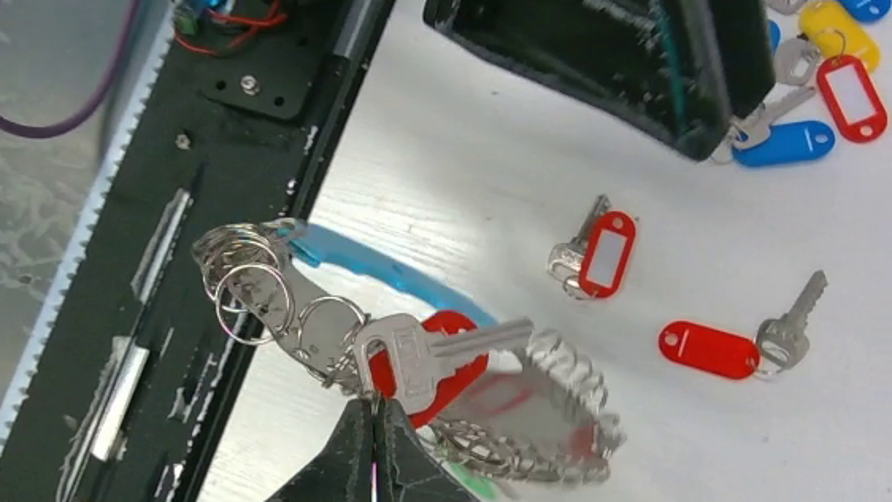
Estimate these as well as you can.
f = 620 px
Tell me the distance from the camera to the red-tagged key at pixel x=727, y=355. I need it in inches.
12.2 inches.
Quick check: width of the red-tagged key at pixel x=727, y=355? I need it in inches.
0.9 inches.
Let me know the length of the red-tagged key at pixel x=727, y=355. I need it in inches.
1.9 inches.
